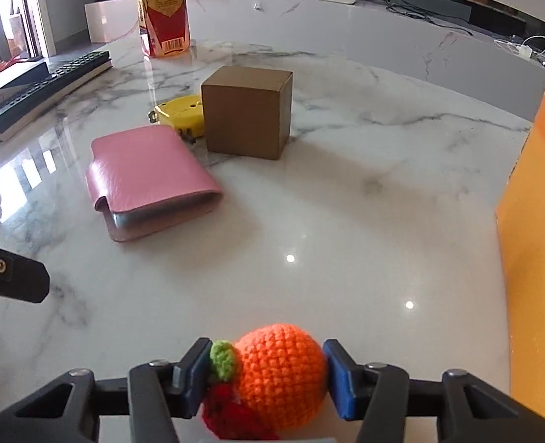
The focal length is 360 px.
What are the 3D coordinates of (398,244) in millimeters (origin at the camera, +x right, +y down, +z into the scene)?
(76, 13, 215)

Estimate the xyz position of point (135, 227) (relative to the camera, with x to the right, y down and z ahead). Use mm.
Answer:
(-82, 2, 211)

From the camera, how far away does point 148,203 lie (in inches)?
7.98

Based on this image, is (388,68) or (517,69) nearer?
(517,69)

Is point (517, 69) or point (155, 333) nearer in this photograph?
point (155, 333)

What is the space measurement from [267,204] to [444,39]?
1461mm

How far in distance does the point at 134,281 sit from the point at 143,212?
1.65 inches

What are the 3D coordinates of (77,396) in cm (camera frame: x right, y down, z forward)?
(-4.4, 3.8, 6.7)

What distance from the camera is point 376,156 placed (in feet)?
0.94

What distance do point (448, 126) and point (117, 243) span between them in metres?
0.32

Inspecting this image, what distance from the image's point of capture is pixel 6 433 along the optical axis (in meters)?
0.05

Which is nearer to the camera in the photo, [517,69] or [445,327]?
[445,327]

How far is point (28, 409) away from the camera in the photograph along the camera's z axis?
59 millimetres

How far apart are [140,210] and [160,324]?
0.232 feet

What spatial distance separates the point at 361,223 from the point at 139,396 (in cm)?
18.0

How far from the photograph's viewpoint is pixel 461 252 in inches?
8.34

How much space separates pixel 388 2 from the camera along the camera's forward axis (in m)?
1.48

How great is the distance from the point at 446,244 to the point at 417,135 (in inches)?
5.41

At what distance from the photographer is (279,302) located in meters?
0.18

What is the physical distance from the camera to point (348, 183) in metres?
0.26

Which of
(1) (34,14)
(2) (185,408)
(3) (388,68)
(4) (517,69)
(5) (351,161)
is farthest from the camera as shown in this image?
(1) (34,14)

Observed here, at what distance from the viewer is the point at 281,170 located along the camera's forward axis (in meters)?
0.27

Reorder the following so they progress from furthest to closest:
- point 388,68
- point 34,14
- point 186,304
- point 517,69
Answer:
point 34,14 > point 388,68 > point 517,69 > point 186,304
